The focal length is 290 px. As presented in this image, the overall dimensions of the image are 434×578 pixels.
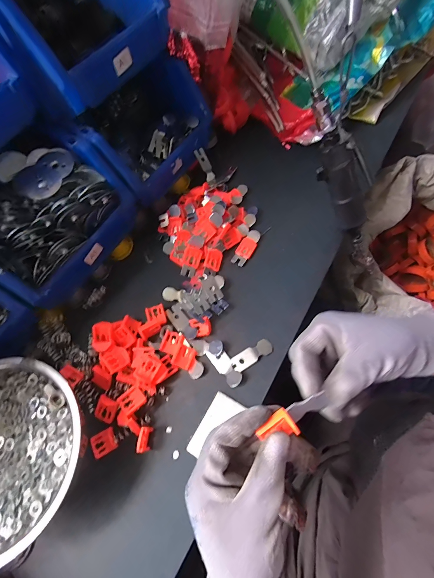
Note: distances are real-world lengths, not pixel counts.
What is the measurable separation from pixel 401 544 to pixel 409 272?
70.2 cm

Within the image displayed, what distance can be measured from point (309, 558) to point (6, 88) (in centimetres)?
69.8

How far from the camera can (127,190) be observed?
0.426 metres

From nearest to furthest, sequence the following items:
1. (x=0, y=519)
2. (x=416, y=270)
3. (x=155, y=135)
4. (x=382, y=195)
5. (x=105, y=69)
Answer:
(x=0, y=519) → (x=105, y=69) → (x=155, y=135) → (x=382, y=195) → (x=416, y=270)

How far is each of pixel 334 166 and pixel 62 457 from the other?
0.474 meters

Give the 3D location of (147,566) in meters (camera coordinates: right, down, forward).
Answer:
(-0.074, 0.296, 0.307)

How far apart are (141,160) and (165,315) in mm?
262

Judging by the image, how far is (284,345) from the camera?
385 mm

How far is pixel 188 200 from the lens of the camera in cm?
49.3

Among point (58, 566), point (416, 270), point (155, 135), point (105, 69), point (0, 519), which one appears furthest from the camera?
point (416, 270)

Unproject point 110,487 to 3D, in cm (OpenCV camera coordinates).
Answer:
(-12.4, 23.1, 33.5)

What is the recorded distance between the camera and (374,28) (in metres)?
0.577

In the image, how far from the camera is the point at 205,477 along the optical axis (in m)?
0.209

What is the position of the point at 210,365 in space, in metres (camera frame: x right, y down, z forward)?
(-0.008, 0.102, 0.384)

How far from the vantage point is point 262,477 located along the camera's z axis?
0.659 feet

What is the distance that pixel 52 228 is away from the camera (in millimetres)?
376

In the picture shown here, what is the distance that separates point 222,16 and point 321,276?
41.0cm

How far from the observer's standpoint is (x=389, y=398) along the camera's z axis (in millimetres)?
450

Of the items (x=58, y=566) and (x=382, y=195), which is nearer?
(x=58, y=566)

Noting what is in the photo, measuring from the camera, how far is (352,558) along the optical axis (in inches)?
12.99

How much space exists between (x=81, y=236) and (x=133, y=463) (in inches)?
11.57

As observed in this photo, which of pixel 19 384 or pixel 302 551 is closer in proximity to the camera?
pixel 19 384

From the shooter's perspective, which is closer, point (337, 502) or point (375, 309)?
point (337, 502)
